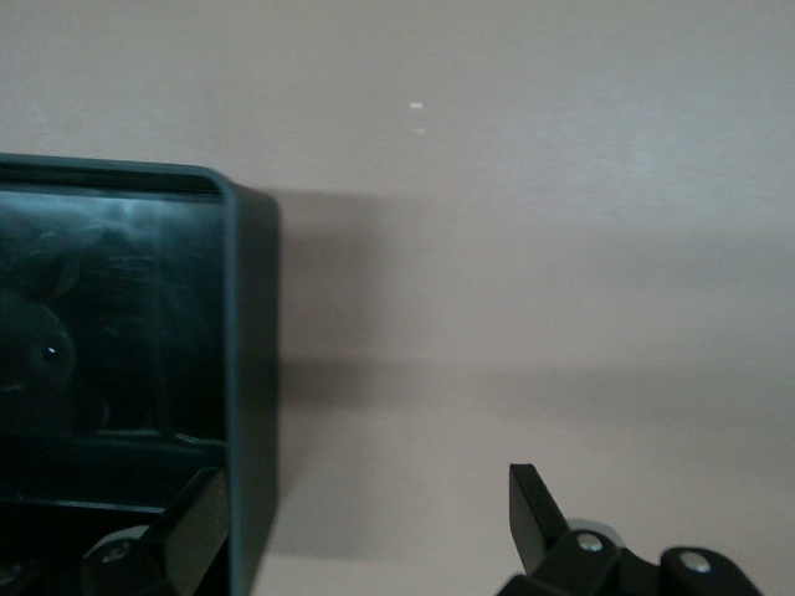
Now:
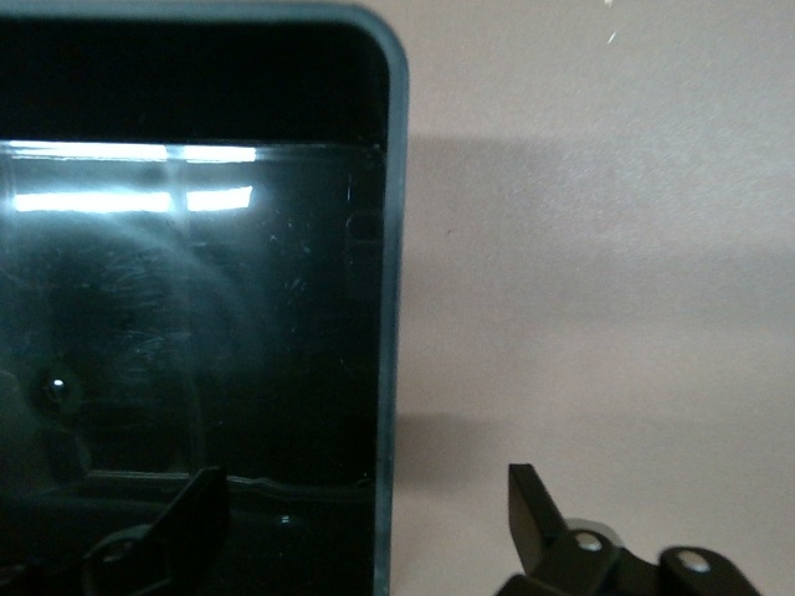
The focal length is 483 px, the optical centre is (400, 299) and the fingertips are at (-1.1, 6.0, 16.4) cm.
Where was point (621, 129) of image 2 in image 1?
[441, 187]
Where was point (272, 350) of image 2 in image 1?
[200, 331]
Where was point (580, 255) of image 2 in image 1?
[419, 260]
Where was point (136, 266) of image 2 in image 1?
[104, 271]
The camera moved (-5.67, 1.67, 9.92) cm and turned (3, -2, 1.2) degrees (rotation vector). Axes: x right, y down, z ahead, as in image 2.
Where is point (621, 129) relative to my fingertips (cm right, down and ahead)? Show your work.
Same point in image 1: (441, 187)
Lens distortion: small
Without the rotation = (441, 187) rotated by (-3, 2, -1.2) degrees = (455, 212)
Disparity in x = 455 - 621 = -166 px
Pixels from centre = 455 - 400 = 55 px
Depth = (focal length × move right - pixels from centre × move ahead) / disparity = (483 × (-5.67) - 55 × 9.92) / (-166) = (-2738.61 - 545.6) / (-166) = -3284.21 / (-166) = 19.8 cm
Right of the camera ≈ 9.2 cm
Down from the camera ≈ -7.1 cm
From the fingertips = (right, down, depth) - fingertips = (9.2, -7.1, 19.8) - (-1.1, 6.0, 16.4) = (10.3, -13.1, 3.4) cm
Between the fingers? no
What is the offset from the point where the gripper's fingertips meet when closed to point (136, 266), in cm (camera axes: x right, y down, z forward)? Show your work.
Same point in image 1: (104, 271)
Lens distortion: small
Without the rotation = (104, 271) rotated by (-3, 2, -1.2) degrees = (127, 303)
Disparity in y = 303 - 266 = 37 px
Pixels from centre = 303 - 299 = 4 px
Depth = (focal length × move down - pixels from centre × move ahead) / disparity = (483 × 1.67 - 4 × 9.92) / 37 = (806.61 - 39.68) / 37 = 766.93 / 37 = 20.7 cm
Right of the camera ≈ -11.5 cm
Down from the camera ≈ -1.5 cm
From the fingertips = (right, down, depth) - fingertips = (-11.5, -1.5, 20.7) - (-1.1, 6.0, 16.4) = (-10.4, -7.5, 4.3) cm
Between the fingers? no
